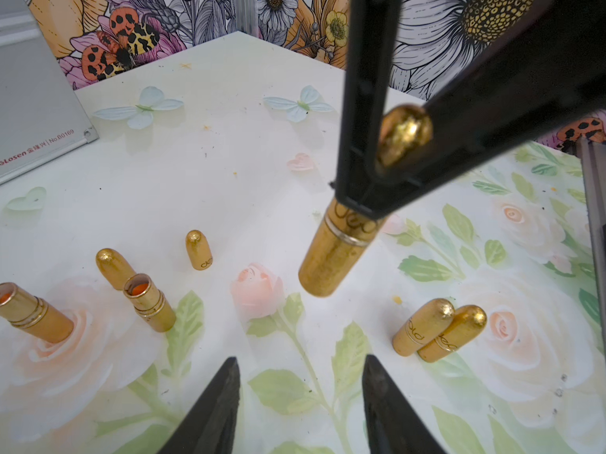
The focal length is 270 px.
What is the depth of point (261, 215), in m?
0.299
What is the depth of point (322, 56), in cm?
63.5
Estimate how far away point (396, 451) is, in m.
0.069
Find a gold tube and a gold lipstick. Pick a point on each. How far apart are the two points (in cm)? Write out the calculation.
Gold tube: pixel (31, 314), depth ~ 17.8 cm
Gold lipstick: pixel (144, 294), depth ~ 17.5 cm
Difference across the image ~ 7.9 cm
Depth difference = 17.8 - 17.5 = 0.3 cm
Straight-line distance = sqrt(difference across the image**2 + depth difference**2) = sqrt(7.9**2 + 0.3**2) = 7.9 cm
